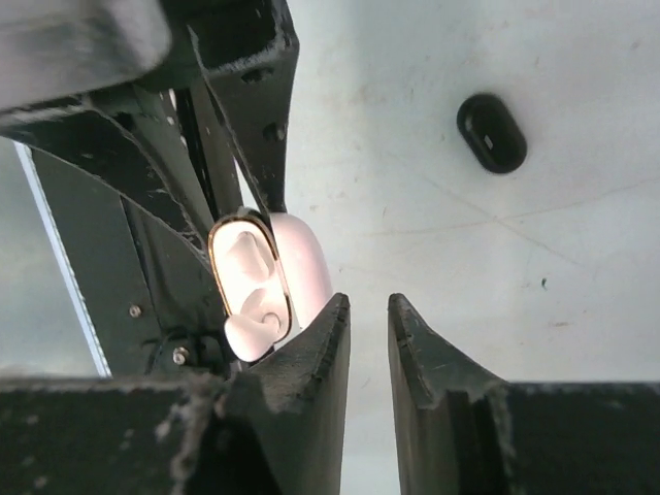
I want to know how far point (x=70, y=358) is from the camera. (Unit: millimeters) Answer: 420 mm
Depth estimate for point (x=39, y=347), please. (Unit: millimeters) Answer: 417 mm
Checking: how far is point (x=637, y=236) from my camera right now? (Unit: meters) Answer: 0.365 m
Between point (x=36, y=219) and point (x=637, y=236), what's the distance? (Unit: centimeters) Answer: 50.6 cm
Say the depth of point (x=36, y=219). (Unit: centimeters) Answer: 37.8 cm
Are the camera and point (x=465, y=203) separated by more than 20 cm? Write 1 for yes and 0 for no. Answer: 1
